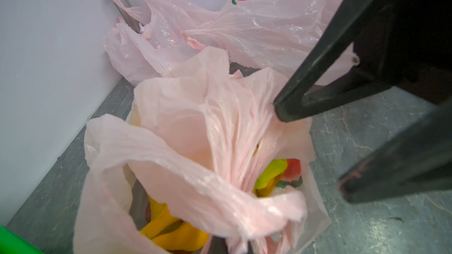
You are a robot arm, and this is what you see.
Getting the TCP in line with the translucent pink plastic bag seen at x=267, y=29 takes 0.073 meters right and 0.101 meters up.
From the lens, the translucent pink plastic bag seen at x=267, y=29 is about 0.293 meters away.
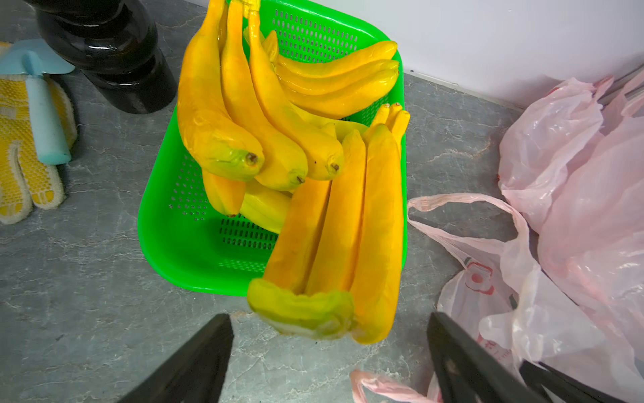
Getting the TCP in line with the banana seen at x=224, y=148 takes 0.051 meters left and 0.057 meters up.
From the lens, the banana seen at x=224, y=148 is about 0.114 meters away.
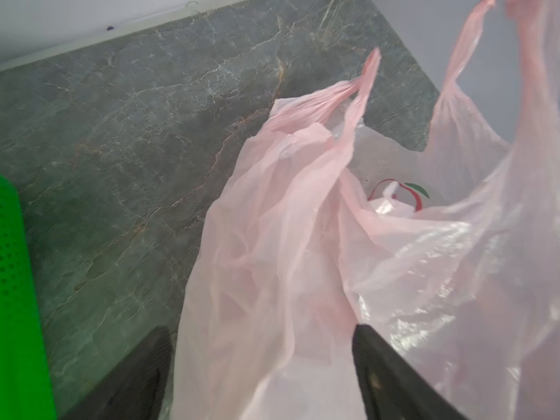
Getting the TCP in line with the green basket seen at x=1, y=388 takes 0.122 meters left and 0.034 meters down.
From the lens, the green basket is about 0.111 meters away.
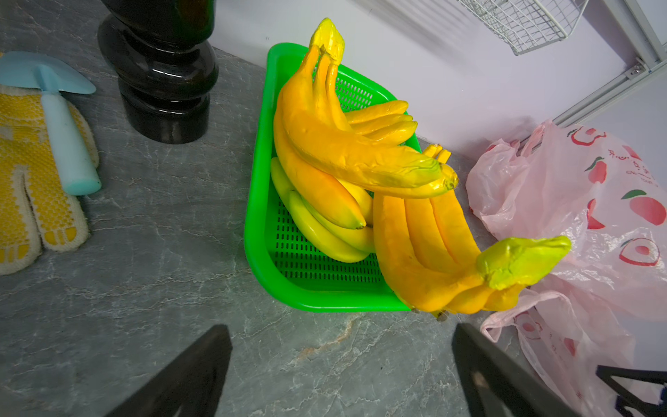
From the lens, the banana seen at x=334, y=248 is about 0.284 meters away.
